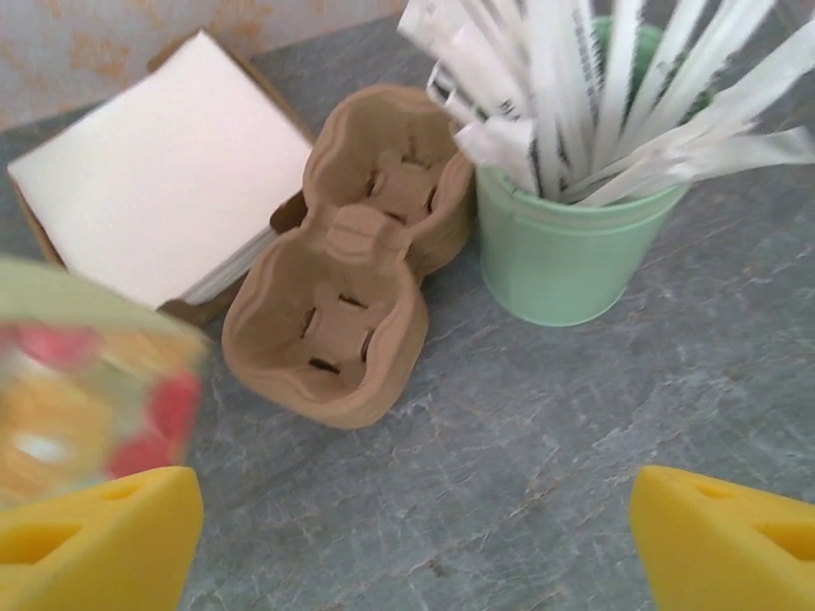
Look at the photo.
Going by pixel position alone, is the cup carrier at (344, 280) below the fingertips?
No
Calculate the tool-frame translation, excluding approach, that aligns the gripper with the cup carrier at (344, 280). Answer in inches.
Left by 1.7 in; down by 2.1 in
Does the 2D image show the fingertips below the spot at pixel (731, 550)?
No
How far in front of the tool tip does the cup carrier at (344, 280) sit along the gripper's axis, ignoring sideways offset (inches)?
8.5 in
